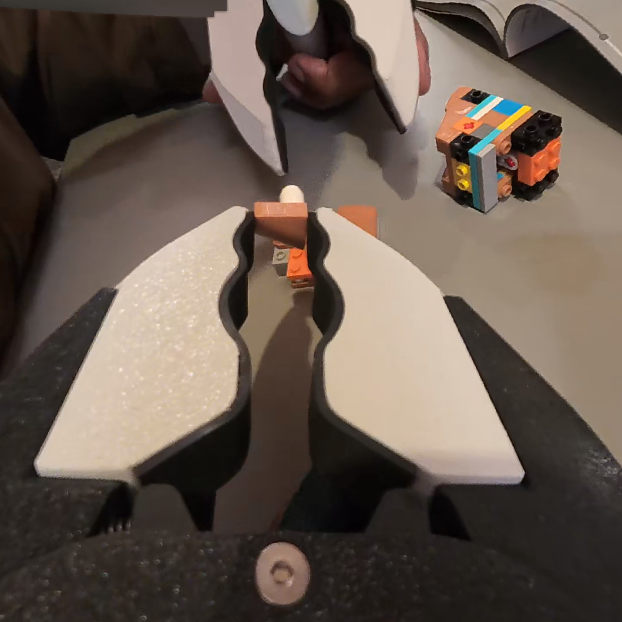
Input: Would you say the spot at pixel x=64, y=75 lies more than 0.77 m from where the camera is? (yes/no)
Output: no
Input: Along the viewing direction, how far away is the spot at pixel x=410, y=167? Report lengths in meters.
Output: 0.233 m
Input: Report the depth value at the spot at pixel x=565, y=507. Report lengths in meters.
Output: 0.067 m
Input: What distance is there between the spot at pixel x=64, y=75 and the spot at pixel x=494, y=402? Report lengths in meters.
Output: 0.365 m
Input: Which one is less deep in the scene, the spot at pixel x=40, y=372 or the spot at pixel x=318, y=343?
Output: the spot at pixel x=40, y=372
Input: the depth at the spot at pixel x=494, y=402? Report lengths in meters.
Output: 0.078 m
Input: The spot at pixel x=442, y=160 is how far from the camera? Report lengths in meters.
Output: 0.229 m
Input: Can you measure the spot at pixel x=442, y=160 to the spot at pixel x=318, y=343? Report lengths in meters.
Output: 0.112 m
